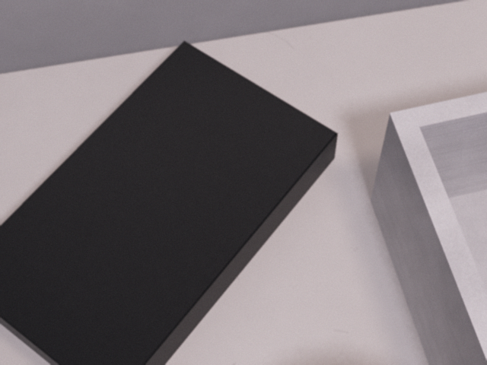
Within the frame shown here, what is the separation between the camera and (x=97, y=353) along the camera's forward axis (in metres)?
0.346

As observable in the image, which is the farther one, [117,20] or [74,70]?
[117,20]

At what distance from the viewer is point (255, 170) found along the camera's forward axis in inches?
15.21

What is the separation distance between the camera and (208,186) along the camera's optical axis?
0.383 m

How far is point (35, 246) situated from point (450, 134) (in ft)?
0.604

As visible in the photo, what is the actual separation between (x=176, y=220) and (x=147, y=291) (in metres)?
0.035

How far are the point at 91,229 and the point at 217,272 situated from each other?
6.0 centimetres

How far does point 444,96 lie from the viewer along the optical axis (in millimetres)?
433

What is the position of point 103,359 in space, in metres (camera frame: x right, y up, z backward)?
(-0.057, -0.072, -0.345)

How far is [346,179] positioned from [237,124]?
0.197 feet

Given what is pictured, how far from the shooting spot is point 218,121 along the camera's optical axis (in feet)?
1.313

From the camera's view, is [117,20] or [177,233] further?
[117,20]

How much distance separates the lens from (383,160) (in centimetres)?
36.4

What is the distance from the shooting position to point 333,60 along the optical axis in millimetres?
447

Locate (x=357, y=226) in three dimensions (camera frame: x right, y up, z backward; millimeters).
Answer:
(54, -21, -398)

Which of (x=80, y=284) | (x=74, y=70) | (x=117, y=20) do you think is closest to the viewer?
(x=80, y=284)

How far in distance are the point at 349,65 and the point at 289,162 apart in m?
0.084

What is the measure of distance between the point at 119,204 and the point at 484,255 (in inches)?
6.59

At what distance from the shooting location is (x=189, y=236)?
37.1 centimetres

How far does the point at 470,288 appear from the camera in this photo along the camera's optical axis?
30.2cm

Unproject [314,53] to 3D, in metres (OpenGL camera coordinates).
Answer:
(0.038, 0.069, -0.449)

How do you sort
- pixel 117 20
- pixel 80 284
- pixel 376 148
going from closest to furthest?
1. pixel 80 284
2. pixel 376 148
3. pixel 117 20

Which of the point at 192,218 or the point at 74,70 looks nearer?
the point at 192,218
